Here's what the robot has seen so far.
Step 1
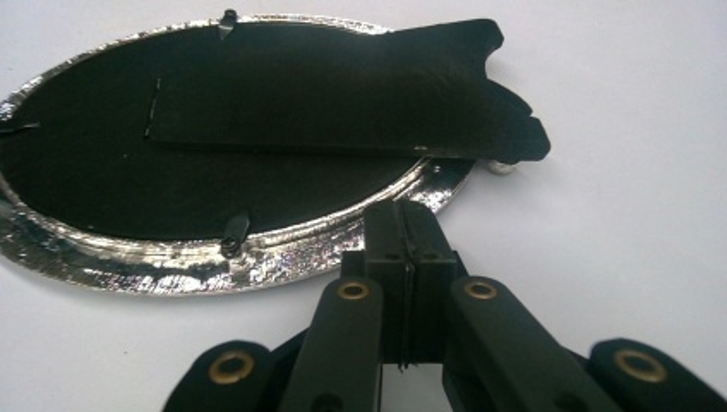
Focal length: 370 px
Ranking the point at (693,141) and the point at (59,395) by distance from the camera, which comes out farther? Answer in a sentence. That's the point at (693,141).
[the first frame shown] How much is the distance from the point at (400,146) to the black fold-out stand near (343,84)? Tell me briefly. Best guess: 36 millimetres.
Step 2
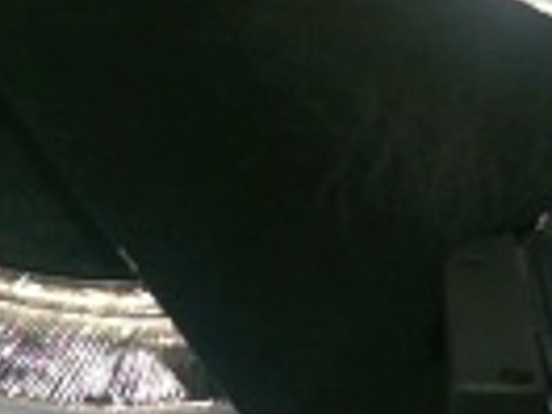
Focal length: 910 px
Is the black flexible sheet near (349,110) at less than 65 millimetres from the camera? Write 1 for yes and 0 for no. 0
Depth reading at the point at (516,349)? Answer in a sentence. The camera is 75 millimetres from the point at (516,349).
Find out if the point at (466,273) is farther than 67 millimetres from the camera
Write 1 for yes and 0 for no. 1
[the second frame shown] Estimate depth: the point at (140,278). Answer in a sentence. That's 102 millimetres.
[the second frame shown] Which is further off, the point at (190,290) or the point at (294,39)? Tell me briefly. Farther: the point at (294,39)
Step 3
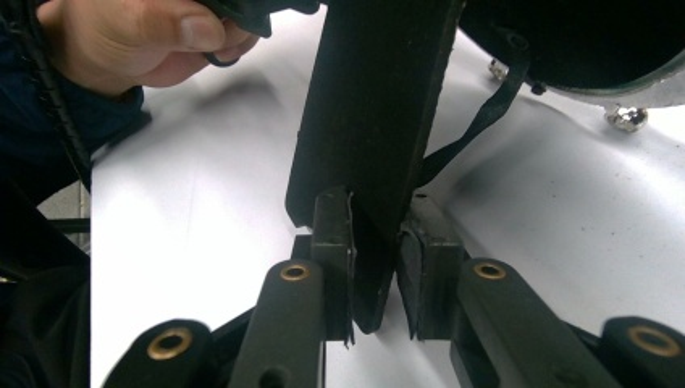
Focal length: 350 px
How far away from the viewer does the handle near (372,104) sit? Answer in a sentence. That's 93 millimetres.
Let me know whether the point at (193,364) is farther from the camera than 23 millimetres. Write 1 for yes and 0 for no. 1
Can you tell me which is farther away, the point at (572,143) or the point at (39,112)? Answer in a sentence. The point at (39,112) lies farther out.
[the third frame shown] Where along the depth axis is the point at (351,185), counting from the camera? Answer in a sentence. It's roughly 101 millimetres from the lens.
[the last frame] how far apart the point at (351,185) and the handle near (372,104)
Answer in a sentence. I'd say 23 millimetres.
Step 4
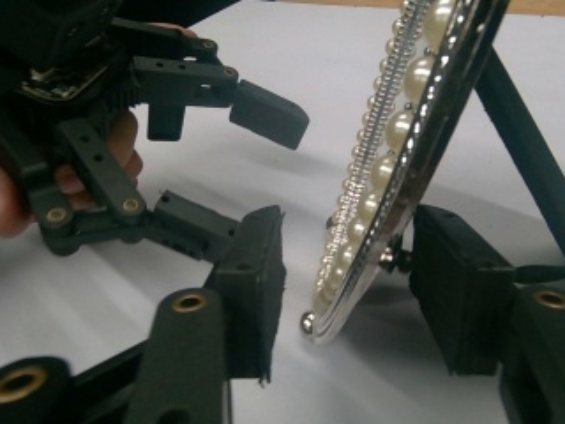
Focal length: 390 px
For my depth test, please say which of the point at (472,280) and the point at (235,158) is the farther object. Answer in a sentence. The point at (235,158) is the more distant one.
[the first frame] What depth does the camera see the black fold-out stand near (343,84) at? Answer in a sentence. It's 126 millimetres away.
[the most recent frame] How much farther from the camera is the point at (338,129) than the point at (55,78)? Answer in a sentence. Depth difference is 115 millimetres.
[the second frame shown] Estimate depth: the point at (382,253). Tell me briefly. Depth: 101 millimetres.
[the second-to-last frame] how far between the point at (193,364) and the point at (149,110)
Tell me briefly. Around 274 millimetres, point to point.
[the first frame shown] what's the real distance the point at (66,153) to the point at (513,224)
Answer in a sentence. I'd say 139 millimetres.
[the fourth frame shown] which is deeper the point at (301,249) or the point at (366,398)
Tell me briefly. The point at (301,249).
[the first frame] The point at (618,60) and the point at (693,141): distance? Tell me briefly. About 49 millimetres apart.
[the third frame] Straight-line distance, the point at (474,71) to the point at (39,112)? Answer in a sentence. That's roughly 268 millimetres.
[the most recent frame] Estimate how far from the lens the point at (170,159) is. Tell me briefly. Somewhere near 291 millimetres.
